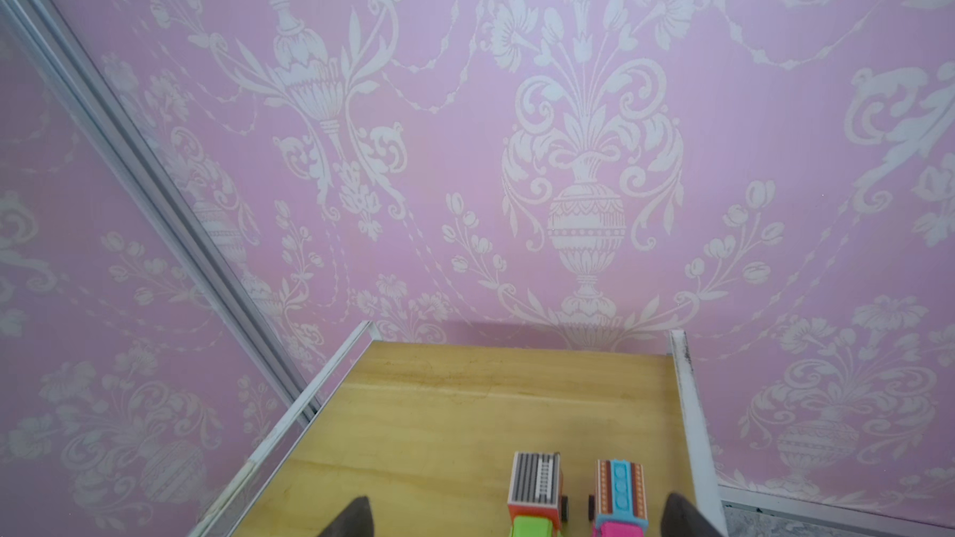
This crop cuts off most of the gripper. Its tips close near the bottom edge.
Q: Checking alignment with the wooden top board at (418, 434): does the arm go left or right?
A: In this image, the wooden top board at (418, 434) sits on the gripper's left.
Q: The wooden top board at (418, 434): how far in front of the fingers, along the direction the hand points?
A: Looking down the gripper's axis, the fingertips are behind the wooden top board at (418, 434) by 14.1 centimetres.
